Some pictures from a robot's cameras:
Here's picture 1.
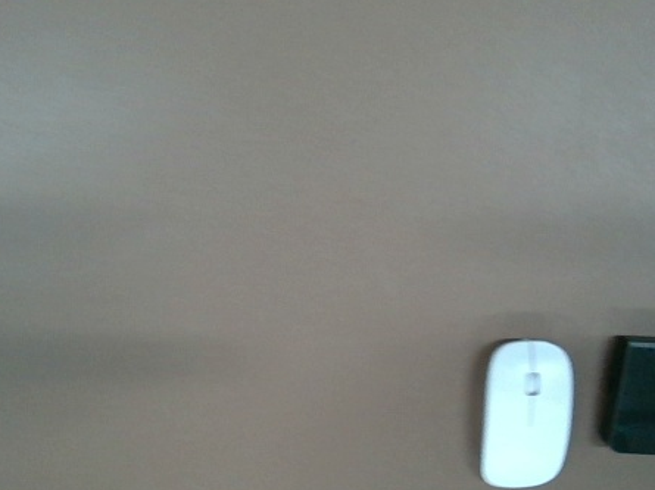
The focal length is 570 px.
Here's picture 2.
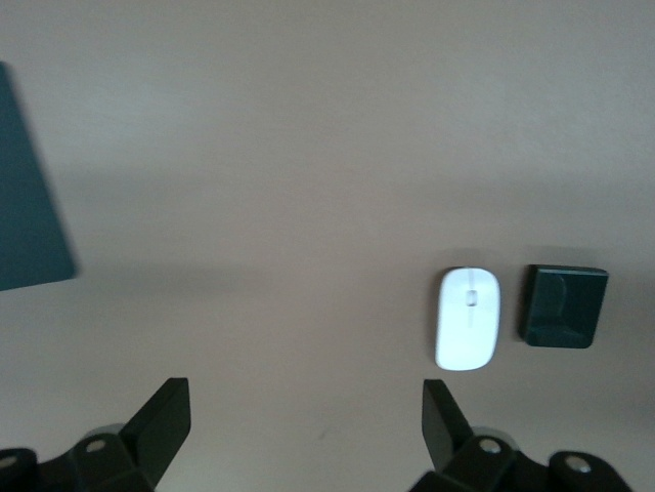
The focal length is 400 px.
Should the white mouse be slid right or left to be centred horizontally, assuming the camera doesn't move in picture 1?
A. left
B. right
A
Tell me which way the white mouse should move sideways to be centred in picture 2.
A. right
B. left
B
